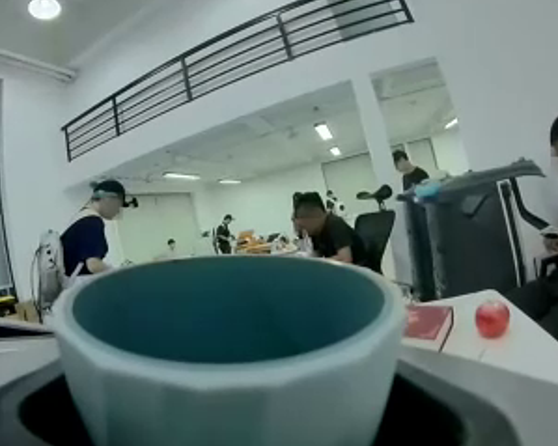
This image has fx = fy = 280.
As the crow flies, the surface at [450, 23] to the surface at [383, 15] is 3.9 feet.
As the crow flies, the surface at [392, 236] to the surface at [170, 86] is 11.9 feet.
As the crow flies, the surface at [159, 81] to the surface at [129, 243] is 13.1 feet.
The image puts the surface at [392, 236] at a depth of 9.7 feet.
